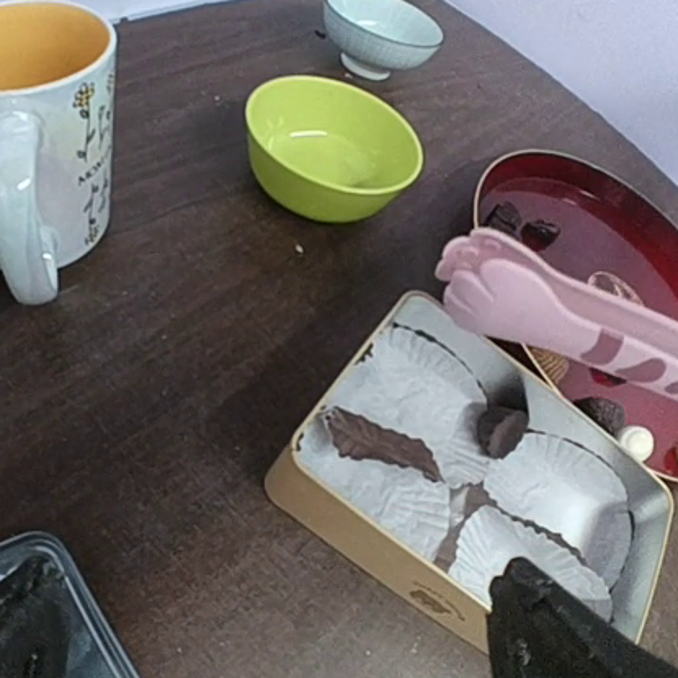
Ignoring the half of the frame that the flowered mug is missing from, which half remains to look at, left or right?
left

If this image were rotated 180 degrees, which side of the gripper would the flowered mug be on, left or right?
right

